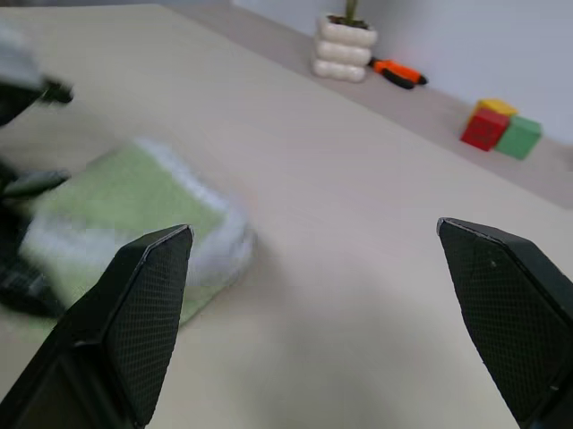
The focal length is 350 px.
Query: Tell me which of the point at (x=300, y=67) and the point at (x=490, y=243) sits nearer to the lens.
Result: point at (x=490, y=243)
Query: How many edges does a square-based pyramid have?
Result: Eight edges
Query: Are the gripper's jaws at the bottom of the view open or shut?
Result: Open
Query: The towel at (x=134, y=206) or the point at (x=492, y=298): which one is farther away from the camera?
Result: towel at (x=134, y=206)
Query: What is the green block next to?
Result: The green block is next to a red block and a yellow block.
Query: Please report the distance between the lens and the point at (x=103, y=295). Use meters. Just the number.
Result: 0.063
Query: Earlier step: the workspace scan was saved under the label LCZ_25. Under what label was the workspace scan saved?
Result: The workspace scan was saved under the label LCZ_25.
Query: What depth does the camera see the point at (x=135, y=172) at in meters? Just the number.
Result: 0.214
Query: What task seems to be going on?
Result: The robot seems to be handling or folding a piece of fabric on the table.
